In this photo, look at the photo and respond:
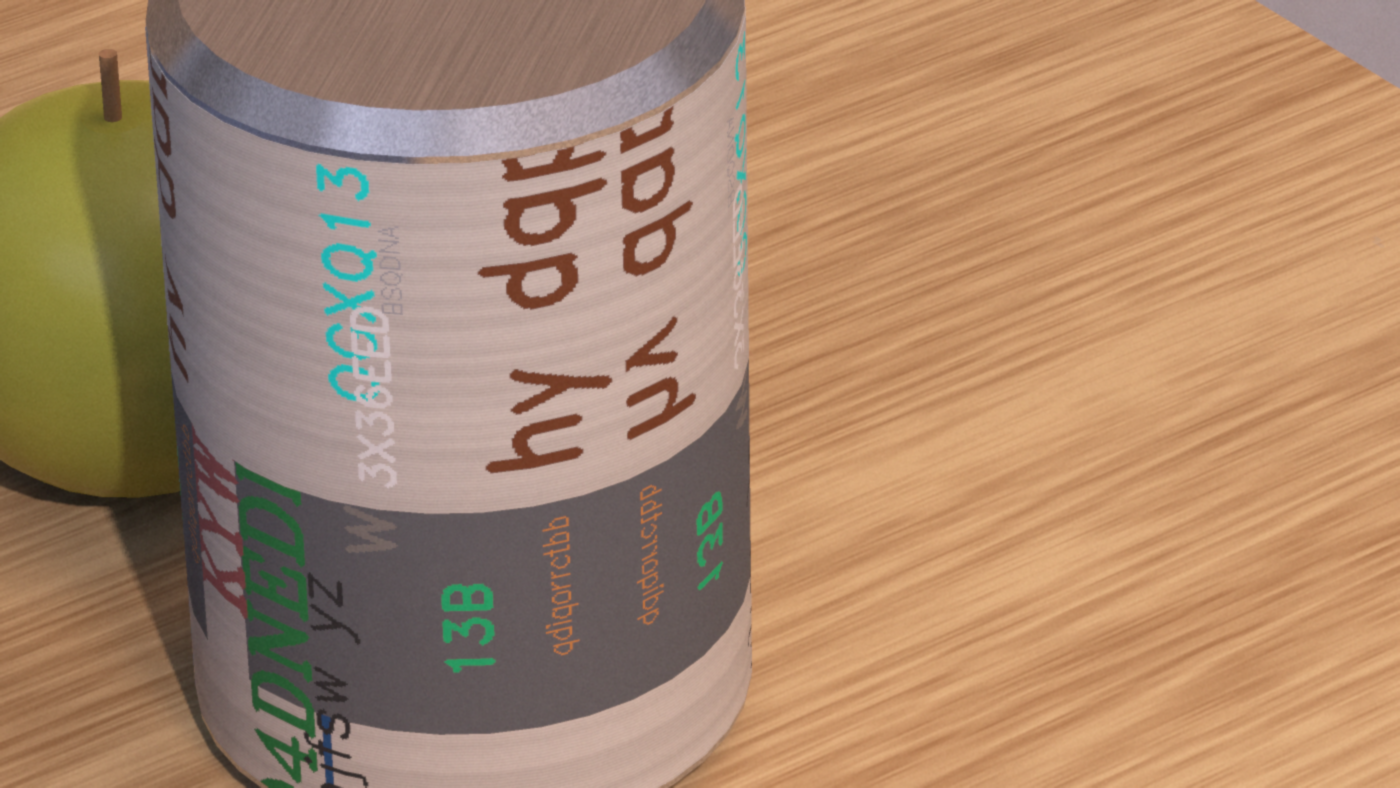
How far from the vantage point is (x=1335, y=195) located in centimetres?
86.5

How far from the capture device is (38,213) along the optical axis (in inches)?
30.31

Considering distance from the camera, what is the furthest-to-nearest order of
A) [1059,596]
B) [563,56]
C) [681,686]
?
[1059,596], [681,686], [563,56]

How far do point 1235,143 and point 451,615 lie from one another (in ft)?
0.703

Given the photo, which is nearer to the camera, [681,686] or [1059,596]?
[681,686]

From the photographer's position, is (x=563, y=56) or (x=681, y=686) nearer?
(x=563, y=56)

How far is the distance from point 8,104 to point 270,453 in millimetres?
203

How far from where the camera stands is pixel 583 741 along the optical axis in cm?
72.4

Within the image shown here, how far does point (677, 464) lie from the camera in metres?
0.712

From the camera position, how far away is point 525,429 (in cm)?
69.5

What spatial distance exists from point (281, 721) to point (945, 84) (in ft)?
0.690

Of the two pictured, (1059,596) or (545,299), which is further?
(1059,596)

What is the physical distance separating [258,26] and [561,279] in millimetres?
48

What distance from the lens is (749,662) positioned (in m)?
0.753

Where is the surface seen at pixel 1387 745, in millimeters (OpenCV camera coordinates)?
(90, 46, 750)

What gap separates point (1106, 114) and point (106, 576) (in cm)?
18.9

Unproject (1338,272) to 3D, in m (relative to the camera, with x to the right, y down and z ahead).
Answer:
(0.095, -0.018, 0.847)

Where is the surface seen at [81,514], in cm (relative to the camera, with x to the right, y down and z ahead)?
(-8.7, 1.7, 79.8)

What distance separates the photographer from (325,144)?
0.675 metres

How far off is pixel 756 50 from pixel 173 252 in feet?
0.701

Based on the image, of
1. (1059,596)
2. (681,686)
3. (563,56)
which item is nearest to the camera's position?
(563,56)

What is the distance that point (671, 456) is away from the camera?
0.710 meters

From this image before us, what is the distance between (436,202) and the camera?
0.676 m
